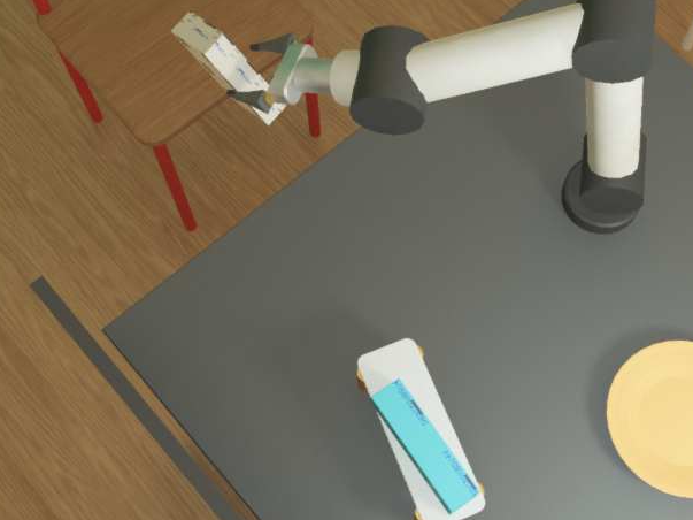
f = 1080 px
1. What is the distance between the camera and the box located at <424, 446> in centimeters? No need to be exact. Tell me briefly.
It's about 142 centimeters away.
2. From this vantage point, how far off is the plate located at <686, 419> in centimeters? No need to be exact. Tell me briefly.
About 152 centimeters.
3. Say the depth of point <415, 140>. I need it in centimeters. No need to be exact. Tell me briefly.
About 170 centimeters from the camera.
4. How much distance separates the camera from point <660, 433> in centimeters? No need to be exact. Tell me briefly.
The depth is 152 centimeters.
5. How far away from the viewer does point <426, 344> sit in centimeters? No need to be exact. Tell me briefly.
158 centimeters.
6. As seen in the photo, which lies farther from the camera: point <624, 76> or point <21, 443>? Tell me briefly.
Point <21, 443> is the farther one.
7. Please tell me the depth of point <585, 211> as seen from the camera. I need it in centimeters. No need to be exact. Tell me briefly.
161 centimeters from the camera.
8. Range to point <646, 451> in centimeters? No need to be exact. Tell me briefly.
Close to 150 centimeters.
